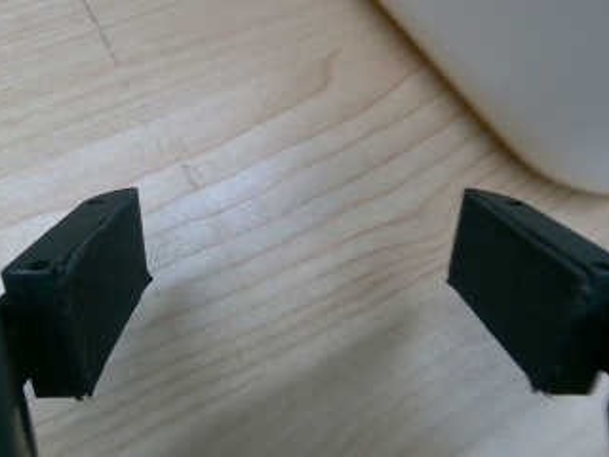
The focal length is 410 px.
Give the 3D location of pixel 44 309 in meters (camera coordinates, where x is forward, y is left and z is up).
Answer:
(0.064, 0.043, -0.013)

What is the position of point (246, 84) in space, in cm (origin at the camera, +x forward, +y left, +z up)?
(14.3, 2.0, 5.0)

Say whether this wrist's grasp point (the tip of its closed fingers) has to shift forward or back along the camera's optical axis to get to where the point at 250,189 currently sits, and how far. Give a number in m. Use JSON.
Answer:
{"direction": "forward", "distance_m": 0.019}

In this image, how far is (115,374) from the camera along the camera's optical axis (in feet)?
0.33

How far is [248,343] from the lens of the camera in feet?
0.35

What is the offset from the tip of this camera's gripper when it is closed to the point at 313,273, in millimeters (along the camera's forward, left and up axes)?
(8, -5, -17)

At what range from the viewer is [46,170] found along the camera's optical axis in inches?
4.77

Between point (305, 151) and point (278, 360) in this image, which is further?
point (305, 151)

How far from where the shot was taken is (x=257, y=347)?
10.7 cm

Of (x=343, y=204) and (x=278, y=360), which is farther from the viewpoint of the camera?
(x=343, y=204)

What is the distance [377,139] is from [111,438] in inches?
4.51

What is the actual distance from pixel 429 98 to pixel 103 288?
0.12 meters

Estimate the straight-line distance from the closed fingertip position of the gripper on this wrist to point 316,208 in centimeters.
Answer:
1.9

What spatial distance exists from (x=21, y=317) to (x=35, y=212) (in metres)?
0.06

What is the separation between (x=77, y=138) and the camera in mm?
127

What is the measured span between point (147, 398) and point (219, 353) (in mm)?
21

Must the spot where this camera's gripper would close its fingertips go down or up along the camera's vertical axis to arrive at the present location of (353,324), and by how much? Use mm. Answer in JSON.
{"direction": "down", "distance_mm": 30}

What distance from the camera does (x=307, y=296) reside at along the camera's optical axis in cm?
11.3

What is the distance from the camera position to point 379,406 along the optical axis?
0.344ft

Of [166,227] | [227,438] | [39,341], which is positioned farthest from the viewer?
[166,227]

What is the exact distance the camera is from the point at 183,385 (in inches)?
3.99

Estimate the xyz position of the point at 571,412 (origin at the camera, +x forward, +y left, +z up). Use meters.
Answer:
(0.110, -0.068, -0.047)

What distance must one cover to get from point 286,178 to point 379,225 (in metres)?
0.03

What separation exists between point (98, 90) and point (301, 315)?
102mm

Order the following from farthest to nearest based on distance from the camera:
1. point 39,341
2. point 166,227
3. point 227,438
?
point 166,227
point 227,438
point 39,341

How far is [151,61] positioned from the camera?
0.14 m
